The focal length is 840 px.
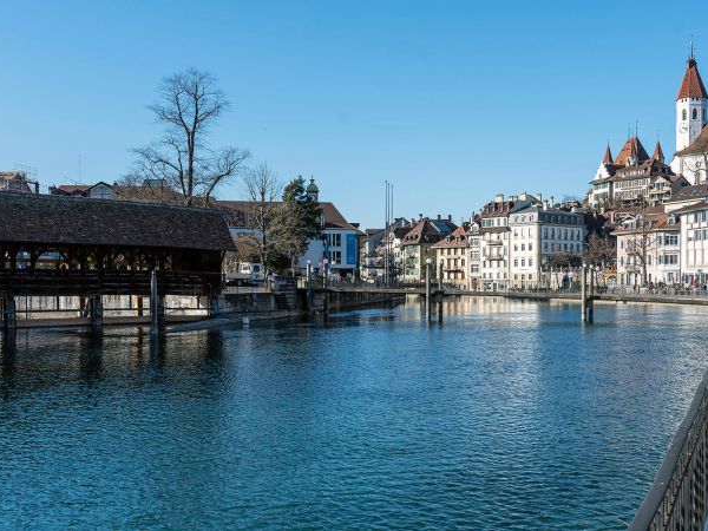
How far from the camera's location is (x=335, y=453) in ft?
50.8

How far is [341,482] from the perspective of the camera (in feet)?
44.6

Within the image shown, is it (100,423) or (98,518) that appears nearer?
(98,518)

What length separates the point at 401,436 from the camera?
16.8 m

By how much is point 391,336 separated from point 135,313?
1954 centimetres

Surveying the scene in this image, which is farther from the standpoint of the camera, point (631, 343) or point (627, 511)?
point (631, 343)

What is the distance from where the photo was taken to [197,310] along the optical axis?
53181mm

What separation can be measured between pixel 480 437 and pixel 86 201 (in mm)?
35163

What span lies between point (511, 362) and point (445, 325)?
22301 millimetres

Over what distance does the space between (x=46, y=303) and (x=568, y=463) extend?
4904 centimetres

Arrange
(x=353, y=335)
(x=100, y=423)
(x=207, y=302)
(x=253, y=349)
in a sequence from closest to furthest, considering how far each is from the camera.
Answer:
(x=100, y=423) → (x=253, y=349) → (x=353, y=335) → (x=207, y=302)

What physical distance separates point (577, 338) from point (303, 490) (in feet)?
97.5

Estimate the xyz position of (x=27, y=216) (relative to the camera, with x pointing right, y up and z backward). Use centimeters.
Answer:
(-1646, 247, -4332)

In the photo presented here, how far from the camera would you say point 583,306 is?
55987 millimetres

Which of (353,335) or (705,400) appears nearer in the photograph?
(705,400)

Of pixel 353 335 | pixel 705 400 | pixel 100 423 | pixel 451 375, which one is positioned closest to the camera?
pixel 705 400

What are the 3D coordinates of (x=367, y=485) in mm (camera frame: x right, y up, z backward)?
(217, -3484, -13332)

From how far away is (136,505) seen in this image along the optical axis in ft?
41.3

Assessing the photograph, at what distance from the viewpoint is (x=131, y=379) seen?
25702 millimetres

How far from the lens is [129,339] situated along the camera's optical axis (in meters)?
39.6

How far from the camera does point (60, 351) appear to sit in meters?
34.0

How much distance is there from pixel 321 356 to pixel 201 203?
4732 centimetres

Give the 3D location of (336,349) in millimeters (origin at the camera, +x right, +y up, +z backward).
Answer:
(-706, -3521, -35192)
